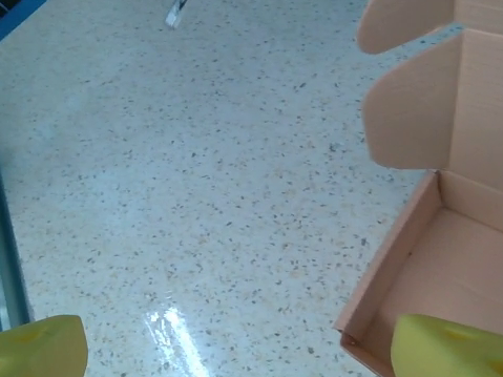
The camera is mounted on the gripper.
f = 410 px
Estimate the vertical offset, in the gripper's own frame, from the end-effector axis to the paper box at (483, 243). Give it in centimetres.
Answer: down by 6.1
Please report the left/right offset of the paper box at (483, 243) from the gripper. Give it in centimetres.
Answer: right by 14.1
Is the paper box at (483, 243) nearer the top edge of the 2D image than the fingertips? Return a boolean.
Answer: True
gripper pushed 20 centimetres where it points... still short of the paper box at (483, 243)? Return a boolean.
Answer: False
